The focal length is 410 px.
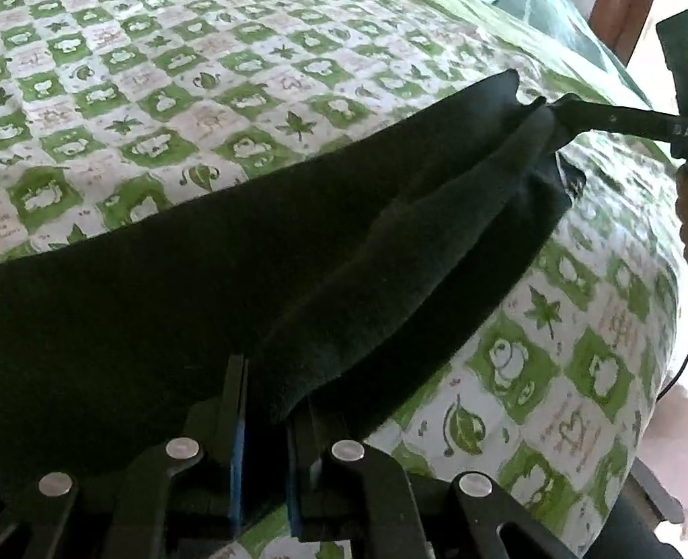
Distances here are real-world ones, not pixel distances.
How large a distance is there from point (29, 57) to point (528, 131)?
39.6 centimetres

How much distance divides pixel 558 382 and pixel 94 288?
0.707 ft

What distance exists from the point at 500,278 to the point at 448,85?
21.9cm

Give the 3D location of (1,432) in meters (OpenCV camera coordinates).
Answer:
(-0.118, 0.058, 0.103)

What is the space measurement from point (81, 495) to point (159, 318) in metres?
0.09

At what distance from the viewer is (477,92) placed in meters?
0.27

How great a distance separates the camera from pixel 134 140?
0.741ft

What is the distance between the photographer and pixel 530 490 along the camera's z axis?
152 millimetres

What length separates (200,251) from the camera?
165 mm

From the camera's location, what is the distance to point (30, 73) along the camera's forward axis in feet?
0.78

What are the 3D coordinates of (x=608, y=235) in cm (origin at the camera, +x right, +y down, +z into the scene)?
(19.1, -2.8, 25.2)

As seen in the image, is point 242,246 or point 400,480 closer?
point 400,480

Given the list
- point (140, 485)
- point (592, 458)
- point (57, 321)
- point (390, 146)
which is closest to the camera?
point (140, 485)

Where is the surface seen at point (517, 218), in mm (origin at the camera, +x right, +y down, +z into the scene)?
(100, -33, 220)

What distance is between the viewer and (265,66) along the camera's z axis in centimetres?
29.8

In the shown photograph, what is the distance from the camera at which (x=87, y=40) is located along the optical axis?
0.896 ft

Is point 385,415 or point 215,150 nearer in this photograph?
point 385,415

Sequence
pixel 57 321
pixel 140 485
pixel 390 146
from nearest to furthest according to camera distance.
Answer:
pixel 140 485, pixel 57 321, pixel 390 146

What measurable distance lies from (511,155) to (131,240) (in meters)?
0.20

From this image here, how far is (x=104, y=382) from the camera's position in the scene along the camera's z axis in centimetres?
12.5

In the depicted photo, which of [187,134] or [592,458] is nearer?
[592,458]

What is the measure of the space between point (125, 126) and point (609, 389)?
335 mm

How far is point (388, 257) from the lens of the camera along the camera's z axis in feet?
0.52
